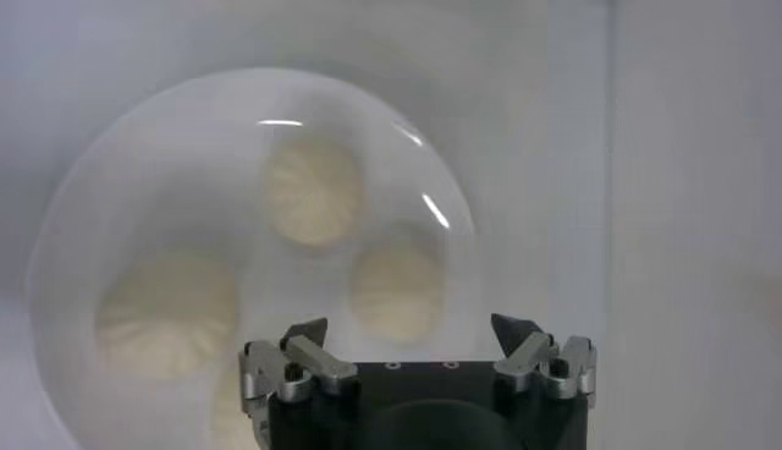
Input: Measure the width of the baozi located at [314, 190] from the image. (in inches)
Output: Roughly 2.9 inches.
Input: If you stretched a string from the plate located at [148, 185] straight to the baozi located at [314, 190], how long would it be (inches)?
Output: Straight line: 4.5 inches.
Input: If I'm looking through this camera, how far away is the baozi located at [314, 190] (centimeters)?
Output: About 31.6 centimeters from the camera.
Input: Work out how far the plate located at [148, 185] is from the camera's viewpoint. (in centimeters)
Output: Approximately 26.8 centimeters.
